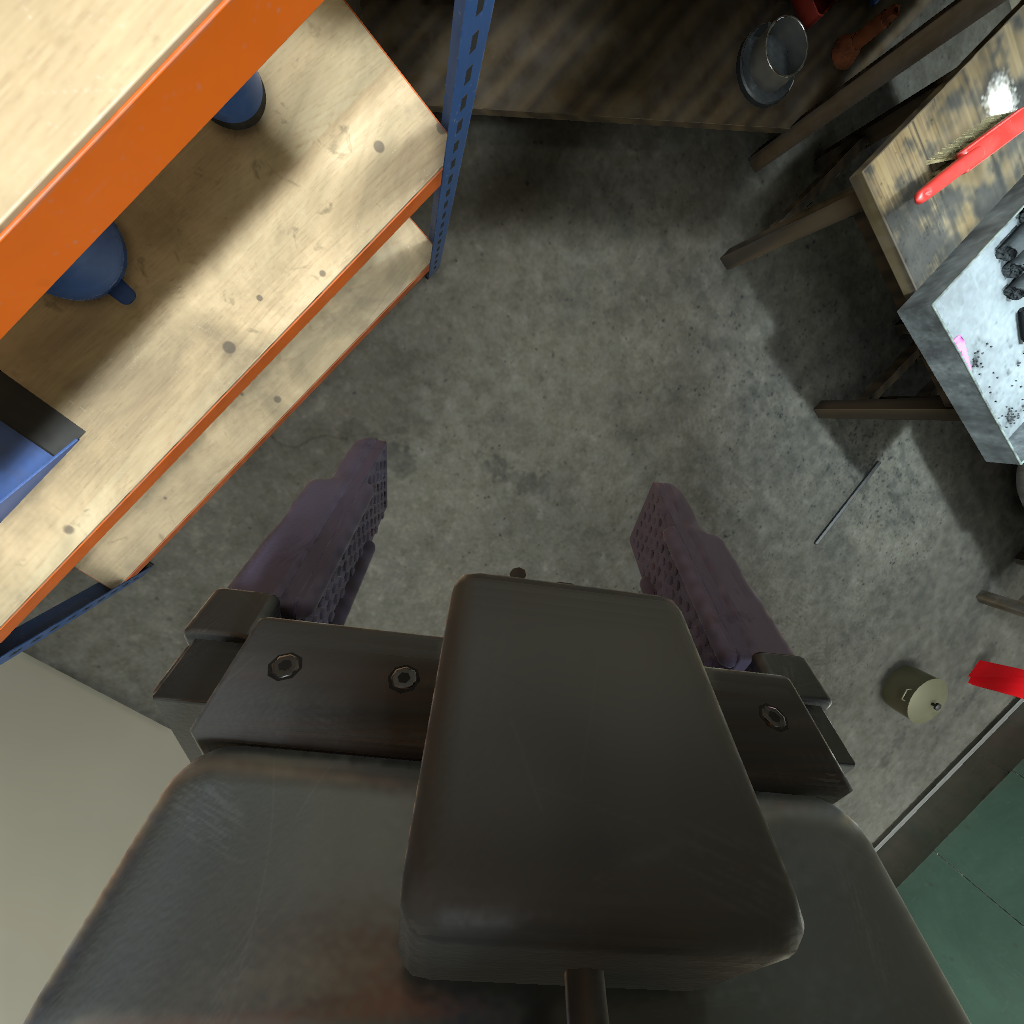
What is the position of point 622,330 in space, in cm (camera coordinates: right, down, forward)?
(29.1, -47.9, 111.9)

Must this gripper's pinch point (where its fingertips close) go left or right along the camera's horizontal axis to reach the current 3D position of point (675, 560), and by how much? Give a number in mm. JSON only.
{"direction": "right", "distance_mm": 46}

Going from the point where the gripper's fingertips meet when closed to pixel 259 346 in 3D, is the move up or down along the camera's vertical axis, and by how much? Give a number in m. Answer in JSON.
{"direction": "up", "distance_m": 0.203}

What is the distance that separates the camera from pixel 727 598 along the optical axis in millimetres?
107

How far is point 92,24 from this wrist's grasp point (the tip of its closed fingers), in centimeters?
26.6

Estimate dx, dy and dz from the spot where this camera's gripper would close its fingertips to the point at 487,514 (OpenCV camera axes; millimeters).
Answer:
(-68, 14, 992)

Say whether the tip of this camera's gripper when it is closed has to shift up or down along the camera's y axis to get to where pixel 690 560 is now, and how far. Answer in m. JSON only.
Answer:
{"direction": "down", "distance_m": 0.021}

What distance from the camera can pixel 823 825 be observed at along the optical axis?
5.8 centimetres

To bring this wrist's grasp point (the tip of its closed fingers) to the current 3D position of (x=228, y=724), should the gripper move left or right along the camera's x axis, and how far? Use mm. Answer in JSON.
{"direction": "left", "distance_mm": 39}

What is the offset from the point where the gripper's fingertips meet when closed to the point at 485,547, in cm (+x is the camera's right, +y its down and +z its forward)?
(-7.5, 10.5, 101.2)

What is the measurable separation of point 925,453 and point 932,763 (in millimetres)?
1446

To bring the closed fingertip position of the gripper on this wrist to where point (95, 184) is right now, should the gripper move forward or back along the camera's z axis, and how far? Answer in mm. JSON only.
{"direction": "forward", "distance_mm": 44}

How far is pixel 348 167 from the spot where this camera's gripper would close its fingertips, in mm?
581

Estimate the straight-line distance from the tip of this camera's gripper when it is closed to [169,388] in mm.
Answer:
581

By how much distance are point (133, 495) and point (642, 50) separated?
1233mm

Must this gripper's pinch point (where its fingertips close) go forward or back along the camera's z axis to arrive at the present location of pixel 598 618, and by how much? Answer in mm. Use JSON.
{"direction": "back", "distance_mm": 105}

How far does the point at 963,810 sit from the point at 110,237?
315.6 centimetres

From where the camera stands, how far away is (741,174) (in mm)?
1098

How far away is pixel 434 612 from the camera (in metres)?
1.179

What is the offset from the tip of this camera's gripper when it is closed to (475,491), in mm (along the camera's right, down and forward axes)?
(-99, -48, 970)
